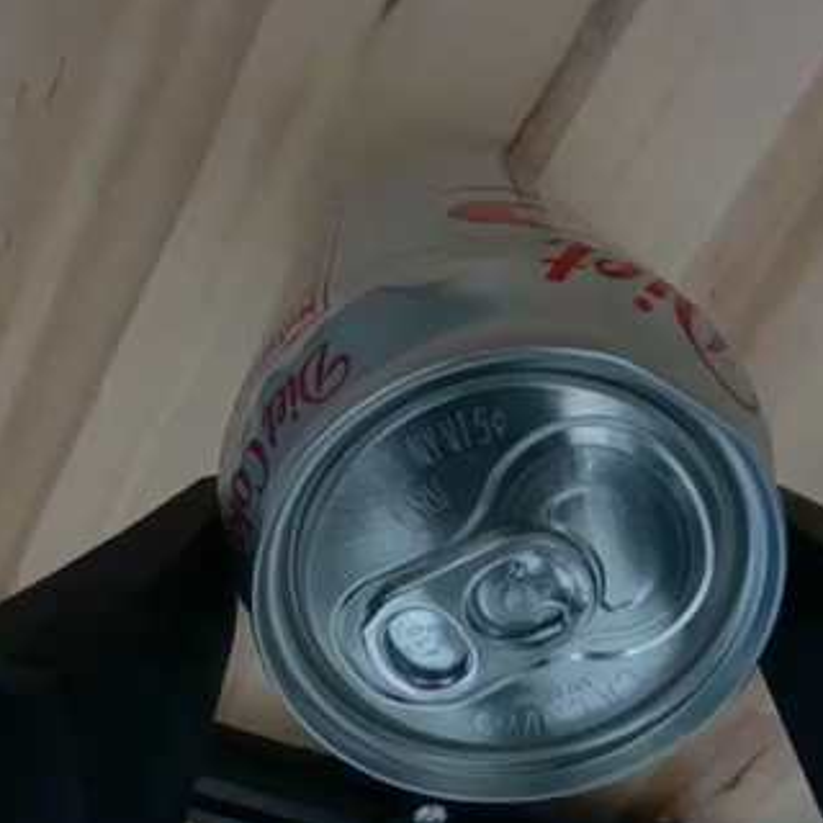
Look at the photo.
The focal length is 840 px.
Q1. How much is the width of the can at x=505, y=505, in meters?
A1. 0.062m

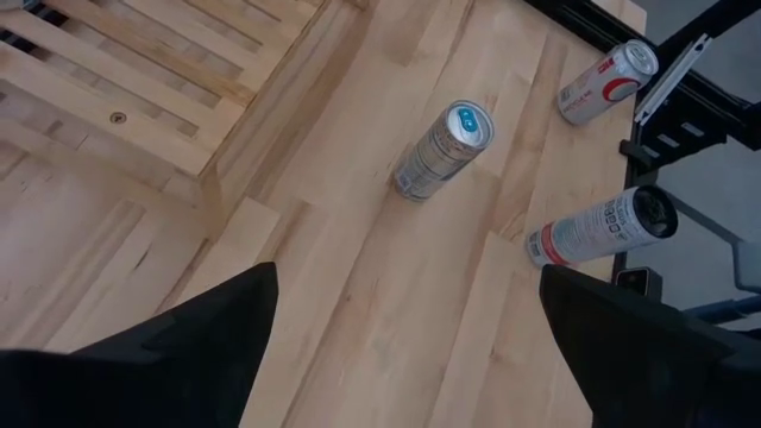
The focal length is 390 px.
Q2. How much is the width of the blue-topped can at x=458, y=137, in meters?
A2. 0.048m

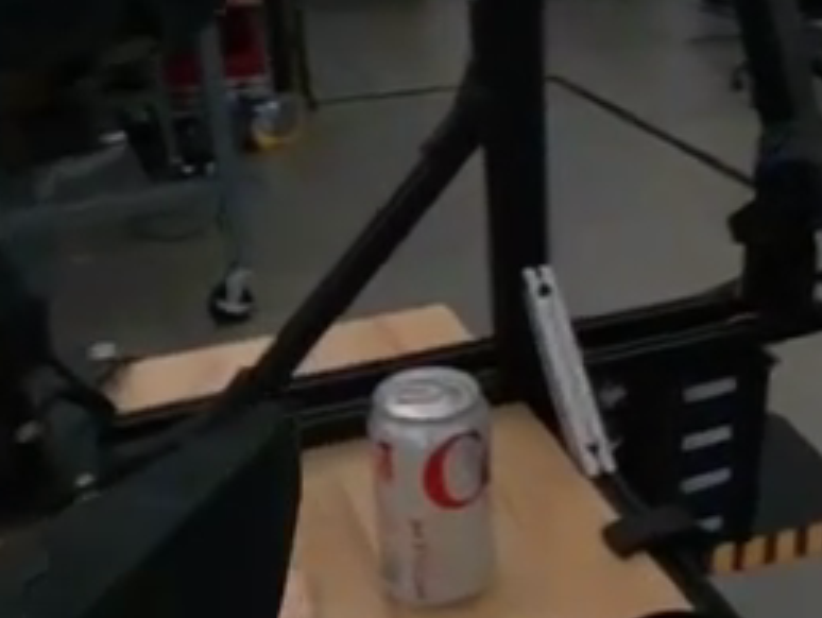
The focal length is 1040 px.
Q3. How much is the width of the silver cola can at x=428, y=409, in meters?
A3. 0.059m

